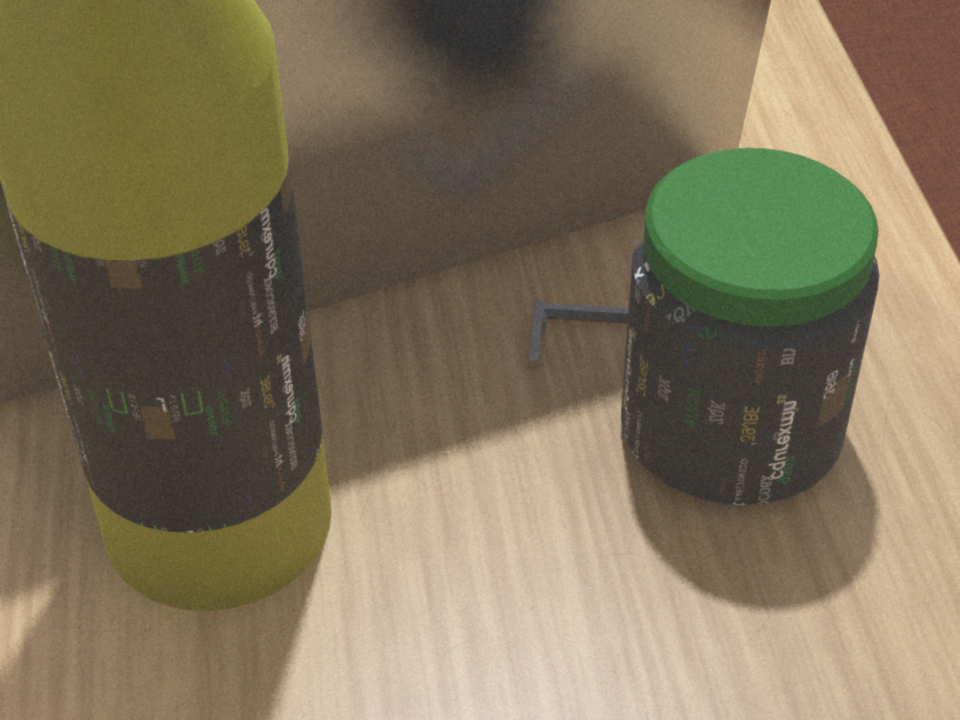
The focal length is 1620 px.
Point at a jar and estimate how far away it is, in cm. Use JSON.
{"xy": [747, 324], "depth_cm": 48.2}
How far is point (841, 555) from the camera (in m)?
0.529
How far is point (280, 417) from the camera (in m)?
0.473
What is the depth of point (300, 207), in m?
0.566
